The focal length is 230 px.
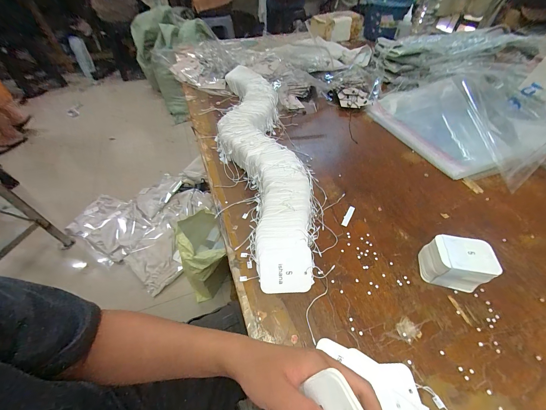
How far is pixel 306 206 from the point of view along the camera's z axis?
365 millimetres

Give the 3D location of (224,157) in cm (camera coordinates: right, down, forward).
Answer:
(-10.3, -10.0, 49.1)

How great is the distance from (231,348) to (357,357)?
5.83 inches

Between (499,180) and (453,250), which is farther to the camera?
(499,180)

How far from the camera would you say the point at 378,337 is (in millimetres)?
290

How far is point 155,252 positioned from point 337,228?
98.7 centimetres

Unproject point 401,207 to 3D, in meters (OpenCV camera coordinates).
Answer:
(0.234, 0.005, 0.425)

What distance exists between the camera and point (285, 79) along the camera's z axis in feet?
2.18

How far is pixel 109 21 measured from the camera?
6.465 ft

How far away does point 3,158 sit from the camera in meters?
1.45

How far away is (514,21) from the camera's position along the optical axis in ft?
5.07

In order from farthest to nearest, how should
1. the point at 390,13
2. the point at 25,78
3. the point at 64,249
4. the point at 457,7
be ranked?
the point at 25,78 > the point at 457,7 > the point at 64,249 > the point at 390,13

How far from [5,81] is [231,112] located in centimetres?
240.8

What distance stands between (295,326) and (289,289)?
4.6 cm

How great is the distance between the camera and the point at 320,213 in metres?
0.41

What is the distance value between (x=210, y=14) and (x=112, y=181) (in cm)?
159.5

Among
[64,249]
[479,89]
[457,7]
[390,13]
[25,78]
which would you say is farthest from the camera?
[25,78]

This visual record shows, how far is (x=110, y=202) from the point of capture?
1.29 m

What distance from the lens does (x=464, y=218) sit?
0.41 m

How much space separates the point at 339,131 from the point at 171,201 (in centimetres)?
99.3

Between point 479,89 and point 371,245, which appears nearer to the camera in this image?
point 371,245

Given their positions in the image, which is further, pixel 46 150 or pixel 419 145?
pixel 46 150

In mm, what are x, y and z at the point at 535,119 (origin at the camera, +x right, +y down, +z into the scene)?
(640, -208, 572)
